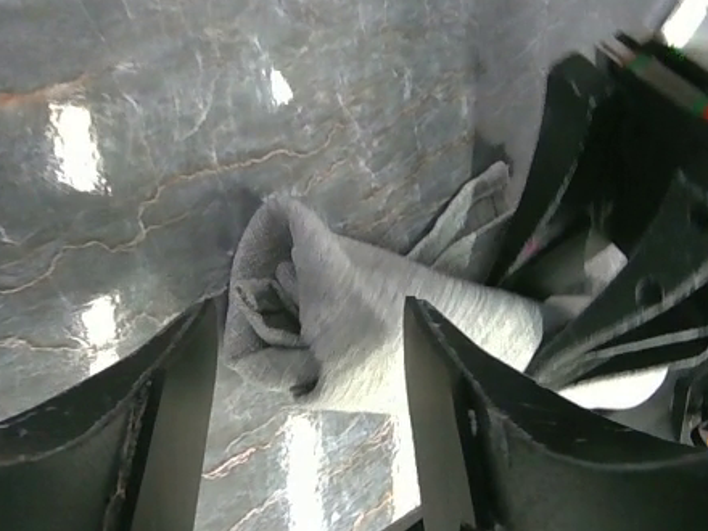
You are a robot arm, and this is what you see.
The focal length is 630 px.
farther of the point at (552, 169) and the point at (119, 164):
The point at (552, 169)
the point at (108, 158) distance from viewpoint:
15.1 cm
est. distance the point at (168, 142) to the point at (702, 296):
16.9 cm
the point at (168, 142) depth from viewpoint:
16.1 cm
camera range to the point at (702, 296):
20.5 cm
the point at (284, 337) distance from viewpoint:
17.7 cm
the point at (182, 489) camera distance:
10.8 cm
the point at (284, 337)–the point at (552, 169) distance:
10.6 cm
